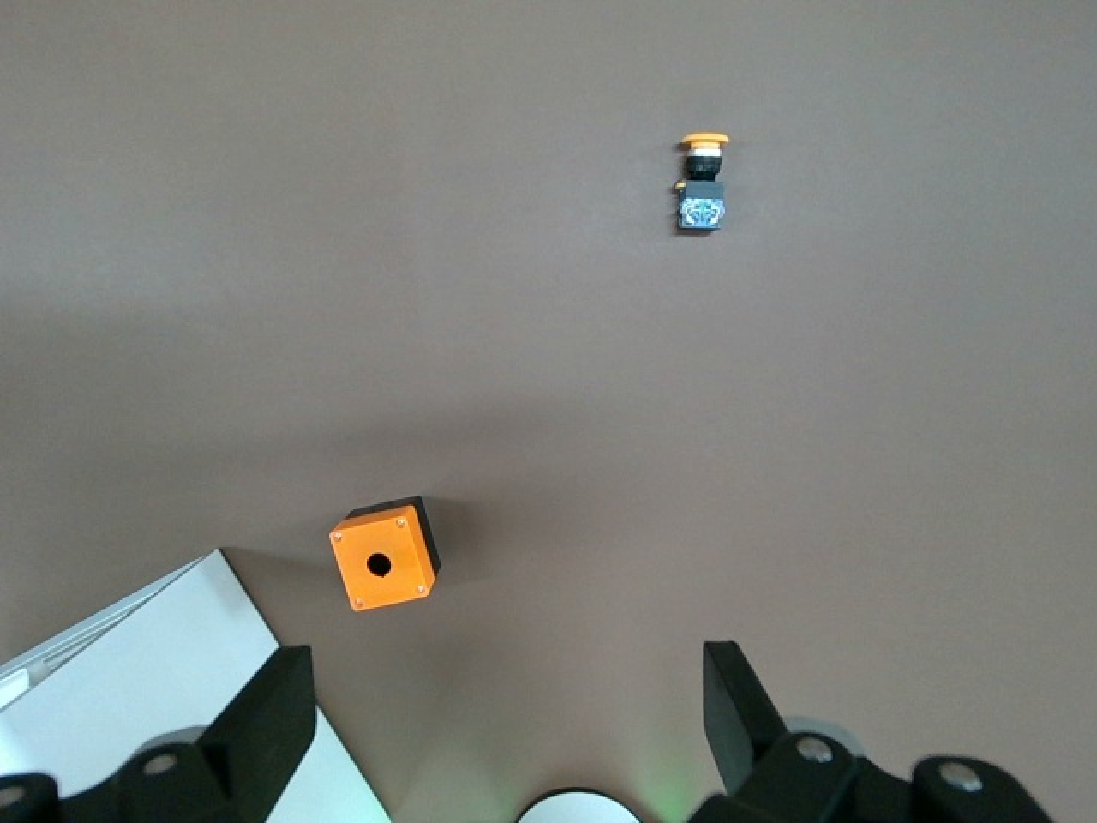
**The small orange box at (386, 556) width? Roughly is fine. Tell me briefly.**
I'd estimate 8 centimetres.

